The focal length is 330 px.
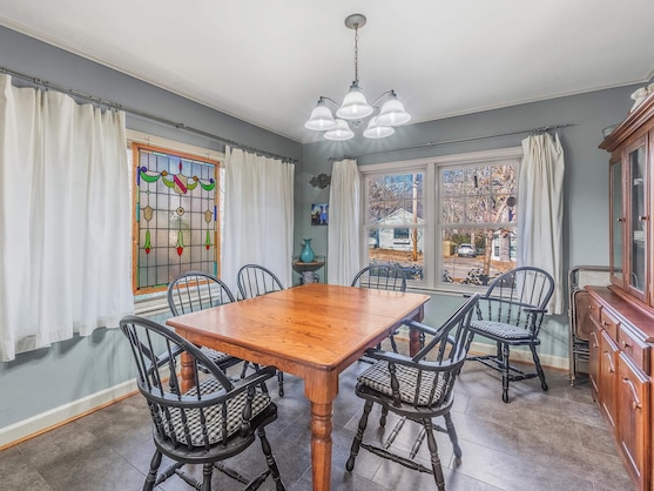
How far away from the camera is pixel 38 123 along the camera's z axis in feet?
6.40

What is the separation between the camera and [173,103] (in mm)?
2873

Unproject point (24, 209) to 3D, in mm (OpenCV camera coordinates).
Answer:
(-1838, -217, 1874)

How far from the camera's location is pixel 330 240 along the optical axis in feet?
13.7

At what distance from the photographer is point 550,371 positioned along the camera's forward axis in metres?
3.10

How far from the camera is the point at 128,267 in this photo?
2414mm

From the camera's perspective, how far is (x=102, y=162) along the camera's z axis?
2261mm

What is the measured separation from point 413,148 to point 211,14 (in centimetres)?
254

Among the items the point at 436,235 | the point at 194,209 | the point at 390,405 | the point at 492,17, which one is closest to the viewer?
the point at 390,405

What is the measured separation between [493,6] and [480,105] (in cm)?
155

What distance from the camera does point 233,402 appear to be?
1.49 meters

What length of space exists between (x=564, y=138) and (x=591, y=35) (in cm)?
109

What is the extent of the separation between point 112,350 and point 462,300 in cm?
332

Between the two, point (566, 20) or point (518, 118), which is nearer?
point (566, 20)

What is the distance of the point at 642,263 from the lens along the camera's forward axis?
6.69 ft

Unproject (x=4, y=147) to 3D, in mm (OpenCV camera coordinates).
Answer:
(-1862, -565, 1774)

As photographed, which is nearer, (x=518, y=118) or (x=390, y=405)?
(x=390, y=405)

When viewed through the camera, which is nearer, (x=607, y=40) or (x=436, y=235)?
(x=607, y=40)

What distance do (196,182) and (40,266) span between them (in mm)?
1507

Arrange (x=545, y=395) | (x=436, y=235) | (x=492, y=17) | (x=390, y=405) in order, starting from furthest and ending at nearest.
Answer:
(x=436, y=235) → (x=545, y=395) → (x=492, y=17) → (x=390, y=405)

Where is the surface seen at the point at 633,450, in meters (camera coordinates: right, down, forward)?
(1.47, 0.99, 1.67)

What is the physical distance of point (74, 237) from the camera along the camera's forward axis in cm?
214

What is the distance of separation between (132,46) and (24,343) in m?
2.06
